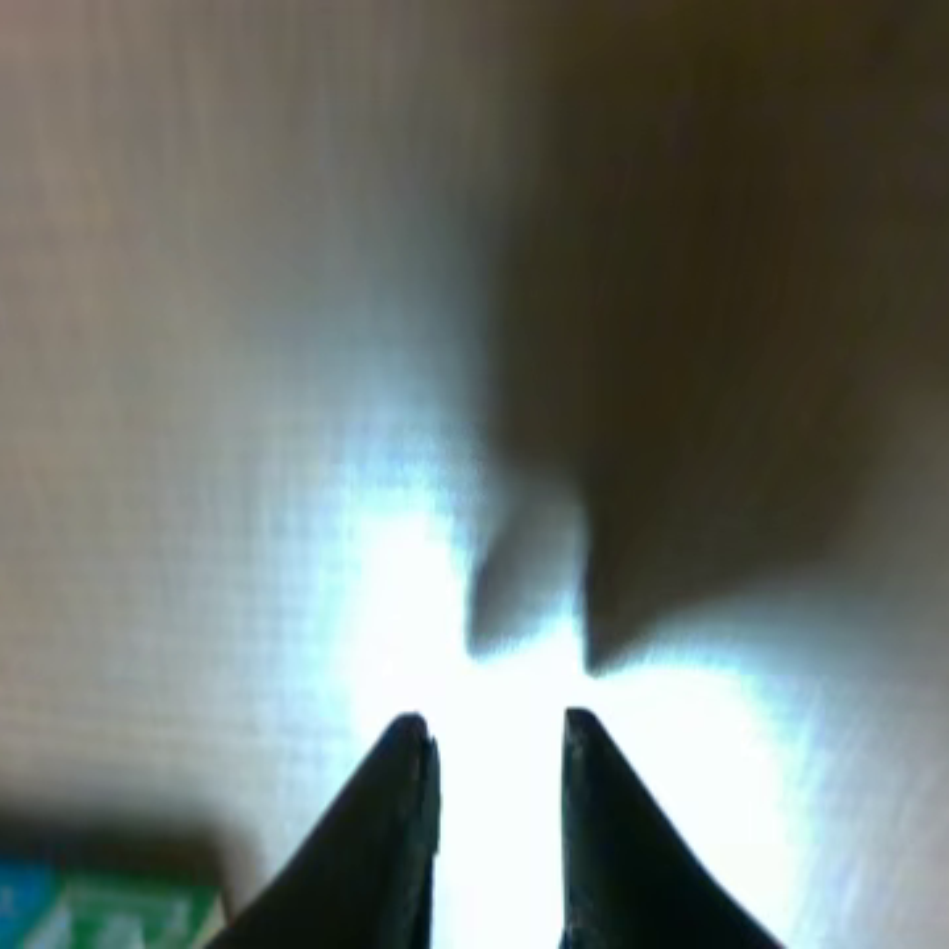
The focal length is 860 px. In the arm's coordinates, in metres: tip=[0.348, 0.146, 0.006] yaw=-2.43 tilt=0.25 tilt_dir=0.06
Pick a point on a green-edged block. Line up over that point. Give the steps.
Green-edged block: pixel (138, 900)
Spot straight below the gripper: (504, 709)
Error right in the image ≈ -0.059 m
Error up in the image ≈ -0.042 m
Image right, in the arm's axes = (cos(yaw), sin(yaw)) = (cos(-2.43), sin(-2.43)) = (-0.757, -0.653)
Image up, in the arm's axes = (-sin(yaw), cos(yaw)) = (0.653, -0.757)
Move = error right × image right + error up × image up = -0.059 × (-0.757, -0.653) + (-0.042) × (0.653, -0.757) = (0.017, 0.070) m
Goal = tip + move = (0.348, 0.146) + (0.017, 0.070) = (0.365, 0.216) m
Distance to move = √(0.017² + 0.070²) = 0.072 m
Lined up before moving (within 0.02 m)? 0.072 ≥ 0.02, so no
